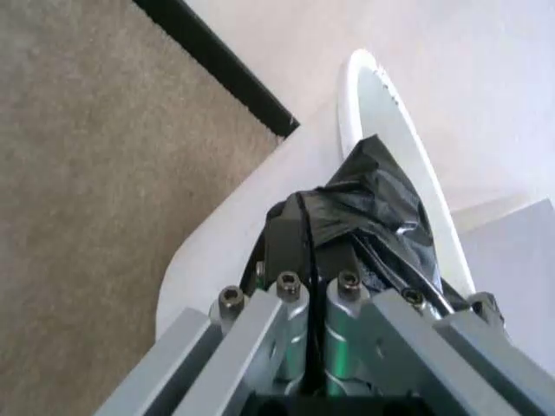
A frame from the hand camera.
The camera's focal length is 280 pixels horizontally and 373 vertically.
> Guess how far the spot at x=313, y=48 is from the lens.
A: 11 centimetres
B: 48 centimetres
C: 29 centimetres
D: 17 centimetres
B: 48 centimetres
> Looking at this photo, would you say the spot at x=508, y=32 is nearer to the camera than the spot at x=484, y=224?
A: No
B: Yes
B: Yes
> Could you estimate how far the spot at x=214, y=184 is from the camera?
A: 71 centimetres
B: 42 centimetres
B: 42 centimetres
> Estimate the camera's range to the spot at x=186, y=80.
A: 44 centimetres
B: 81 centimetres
A: 44 centimetres
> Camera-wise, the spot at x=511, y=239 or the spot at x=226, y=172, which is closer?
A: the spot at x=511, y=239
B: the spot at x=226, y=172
B: the spot at x=226, y=172
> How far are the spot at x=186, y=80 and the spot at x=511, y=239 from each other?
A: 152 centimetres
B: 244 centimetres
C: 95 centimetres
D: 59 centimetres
C: 95 centimetres
